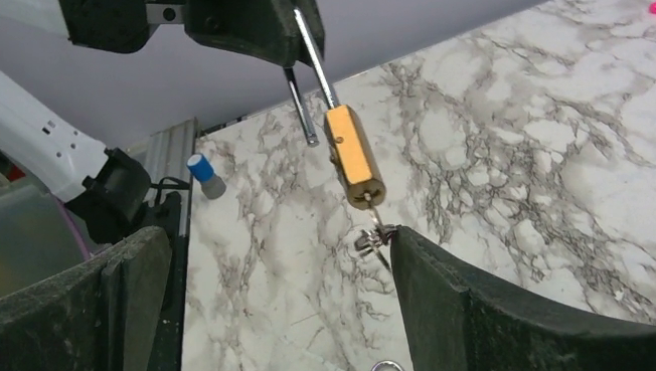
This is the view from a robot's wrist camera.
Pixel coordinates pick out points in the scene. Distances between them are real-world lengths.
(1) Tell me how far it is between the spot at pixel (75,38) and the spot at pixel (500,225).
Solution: 16.0 in
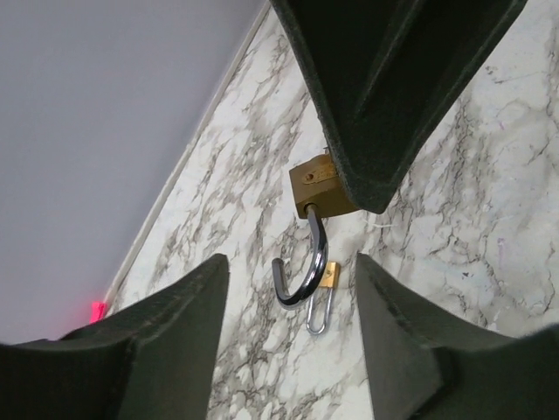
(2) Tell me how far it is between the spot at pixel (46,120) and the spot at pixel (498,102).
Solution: 22.5 in
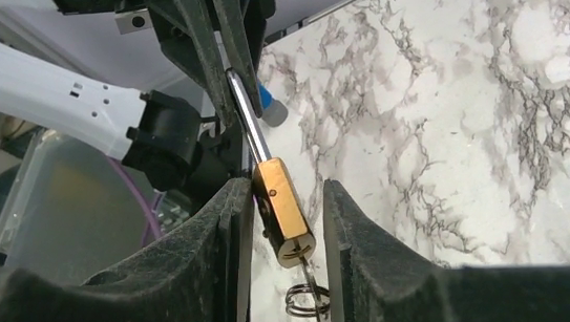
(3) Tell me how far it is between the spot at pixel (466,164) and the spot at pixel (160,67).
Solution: 22.5 in
